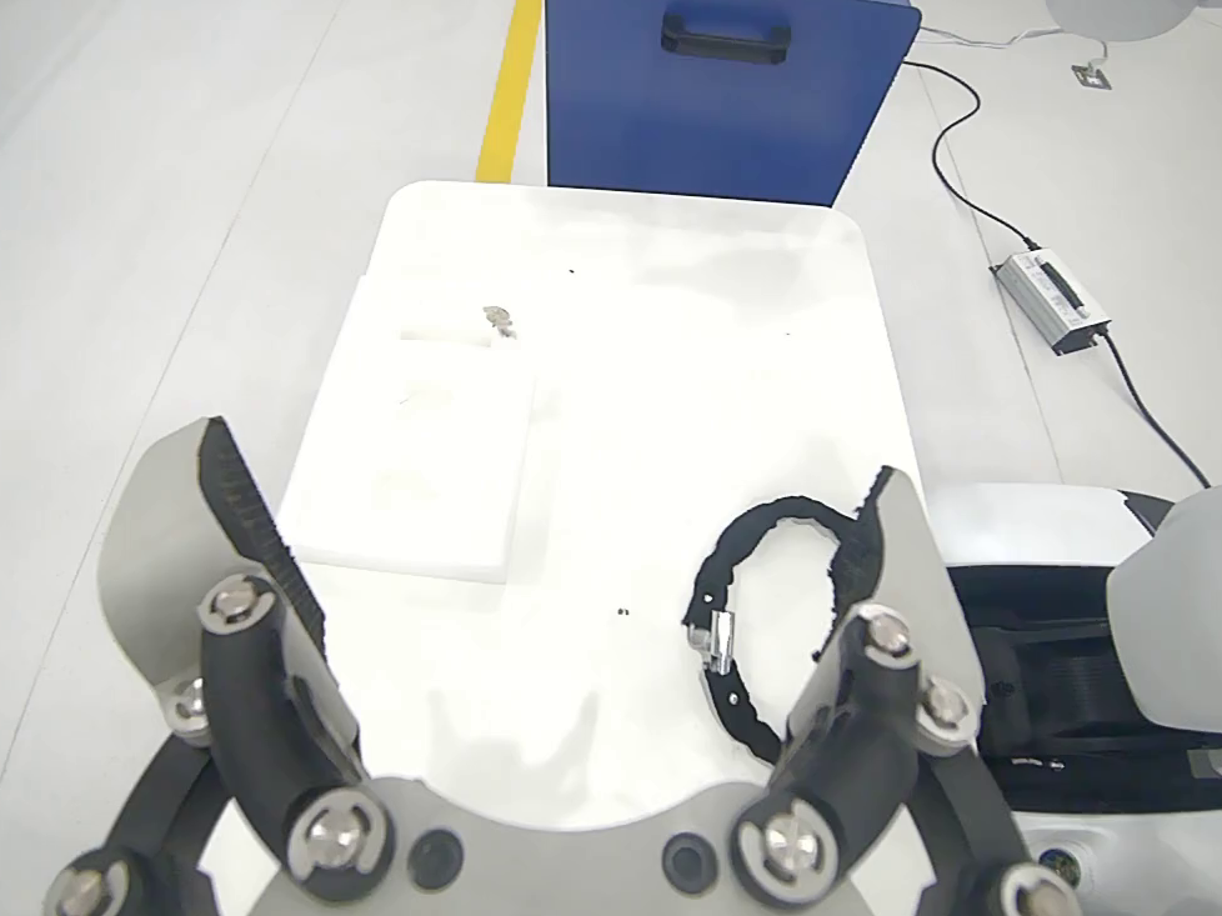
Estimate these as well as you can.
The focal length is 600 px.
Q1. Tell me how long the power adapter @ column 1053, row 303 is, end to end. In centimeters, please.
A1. 29.5 cm.

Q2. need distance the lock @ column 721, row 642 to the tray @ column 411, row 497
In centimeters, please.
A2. 28.7 cm.

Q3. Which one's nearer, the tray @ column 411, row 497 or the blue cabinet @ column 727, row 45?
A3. The tray.

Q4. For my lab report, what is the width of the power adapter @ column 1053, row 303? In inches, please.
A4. 6.1 in.

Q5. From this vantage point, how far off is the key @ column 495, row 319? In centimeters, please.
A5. 62.0 cm.

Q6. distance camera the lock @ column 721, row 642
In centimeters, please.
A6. 47.3 cm.

